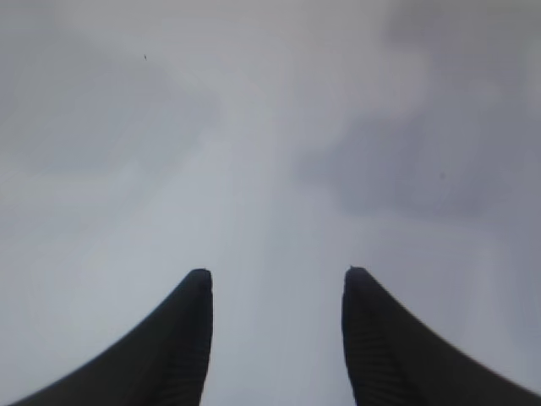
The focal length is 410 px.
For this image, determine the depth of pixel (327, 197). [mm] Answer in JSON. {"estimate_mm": 271}
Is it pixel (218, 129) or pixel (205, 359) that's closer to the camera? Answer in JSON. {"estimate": "pixel (205, 359)"}
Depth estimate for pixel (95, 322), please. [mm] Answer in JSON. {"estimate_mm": 270}
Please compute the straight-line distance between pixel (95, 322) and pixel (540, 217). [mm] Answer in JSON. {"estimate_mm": 297}
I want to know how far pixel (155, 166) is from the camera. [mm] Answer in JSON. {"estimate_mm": 270}
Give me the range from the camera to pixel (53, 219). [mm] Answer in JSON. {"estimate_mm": 269}
